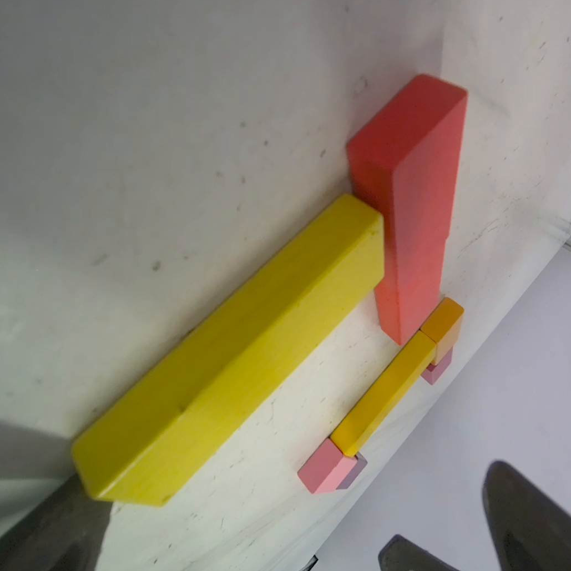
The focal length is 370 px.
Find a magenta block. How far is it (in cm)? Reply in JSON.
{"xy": [327, 468], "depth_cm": 23.4}
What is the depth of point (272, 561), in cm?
35.1
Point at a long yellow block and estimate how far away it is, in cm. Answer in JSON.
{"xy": [167, 424], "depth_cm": 8.1}
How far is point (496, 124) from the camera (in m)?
0.155
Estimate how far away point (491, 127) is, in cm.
15.3
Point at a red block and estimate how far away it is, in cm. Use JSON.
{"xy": [404, 152], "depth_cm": 8.7}
